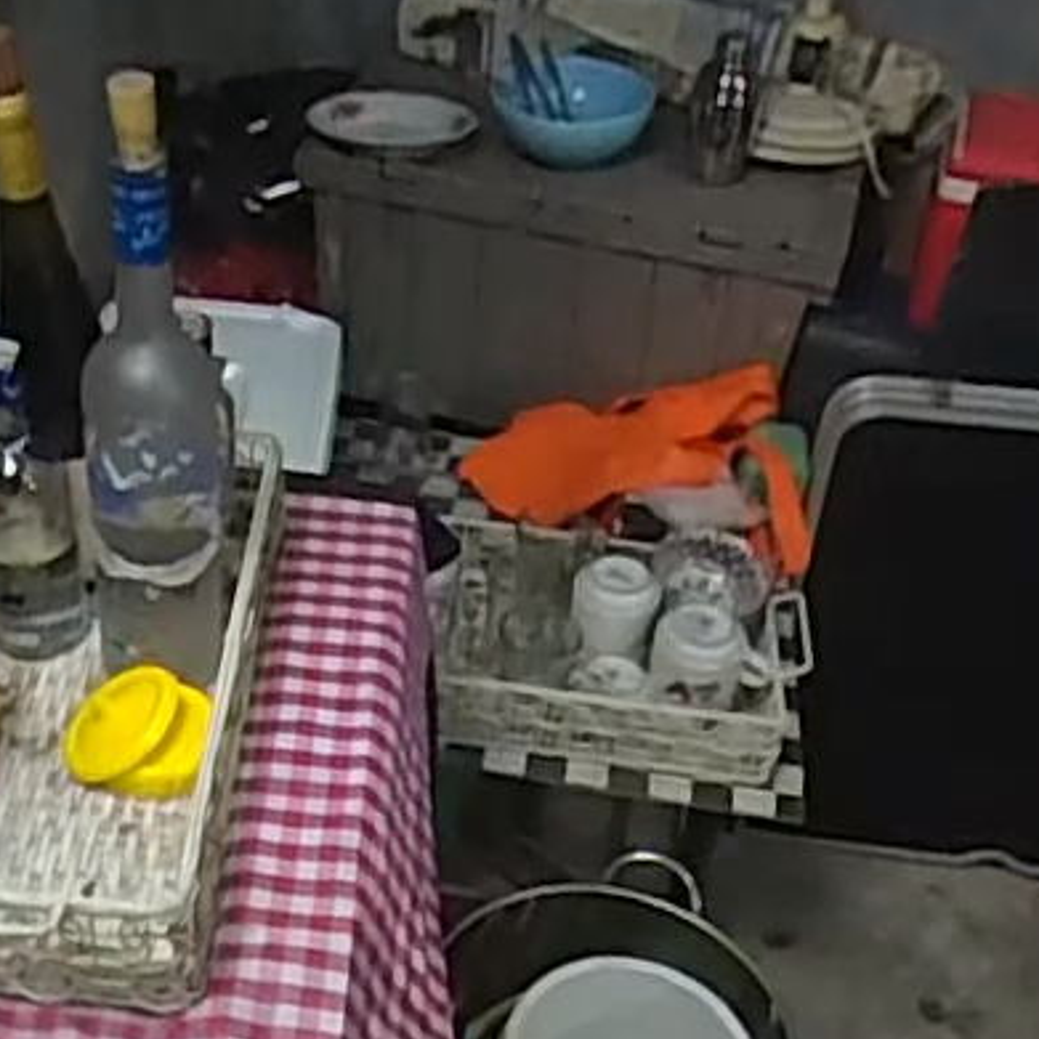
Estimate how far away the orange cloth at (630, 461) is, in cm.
171.1
